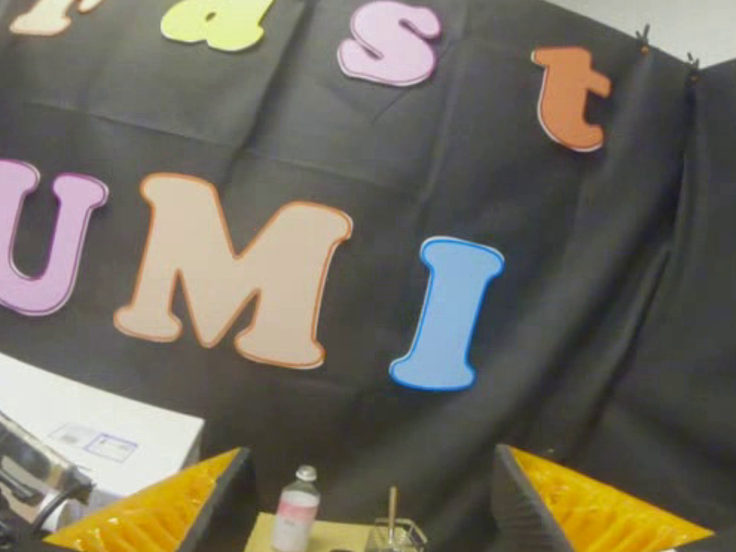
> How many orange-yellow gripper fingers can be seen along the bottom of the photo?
Two gripper fingers
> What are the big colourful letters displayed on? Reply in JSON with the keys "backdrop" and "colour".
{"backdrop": "hanging cloth", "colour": "black"}
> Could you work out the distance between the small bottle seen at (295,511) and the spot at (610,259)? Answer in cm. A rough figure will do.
distance from the small bottle seen at (295,511) to the spot at (610,259) is roughly 73 cm
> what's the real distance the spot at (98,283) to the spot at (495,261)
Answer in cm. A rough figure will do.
Measured in 3D, the distance from the spot at (98,283) to the spot at (495,261) is 70 cm.
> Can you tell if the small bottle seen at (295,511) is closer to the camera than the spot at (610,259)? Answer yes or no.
yes
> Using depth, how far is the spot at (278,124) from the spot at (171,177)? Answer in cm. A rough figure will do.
The Euclidean distance from the spot at (278,124) to the spot at (171,177) measures 22 cm.
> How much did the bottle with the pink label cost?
I can't tell what the bottle cost from a photo.
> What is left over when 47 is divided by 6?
The remainder is 5, because 6 times 7 is 42.
